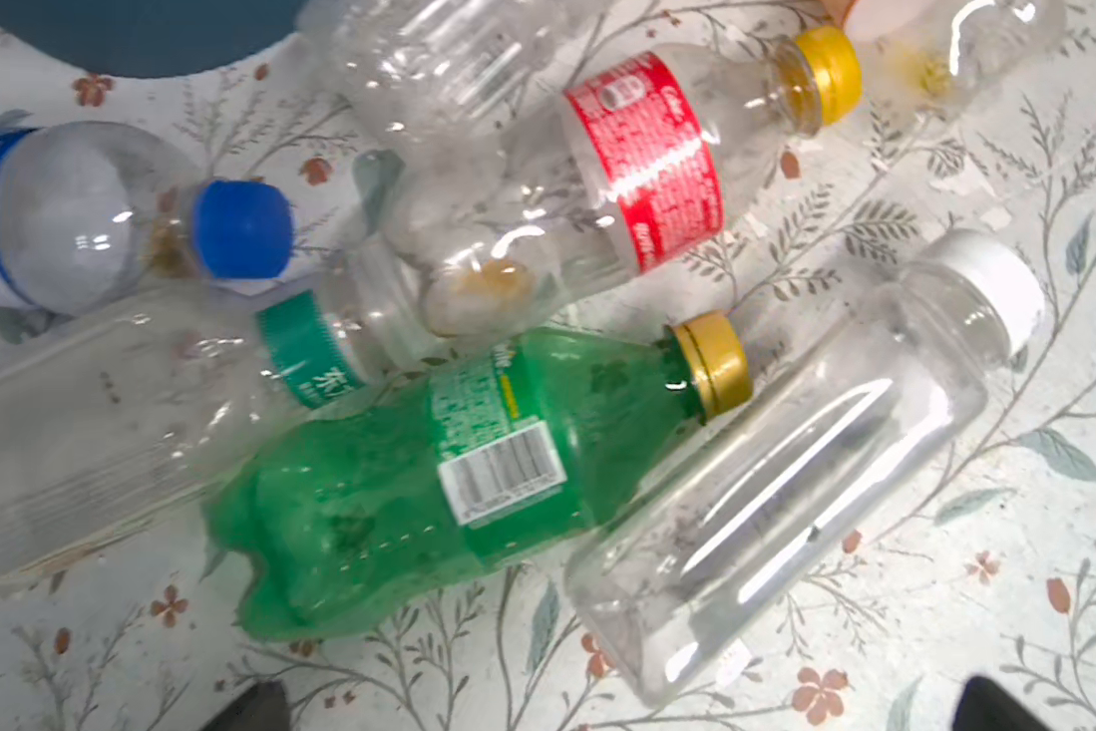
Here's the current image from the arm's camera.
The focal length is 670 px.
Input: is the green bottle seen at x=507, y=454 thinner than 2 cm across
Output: No
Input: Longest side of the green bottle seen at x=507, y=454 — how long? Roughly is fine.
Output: 15 cm
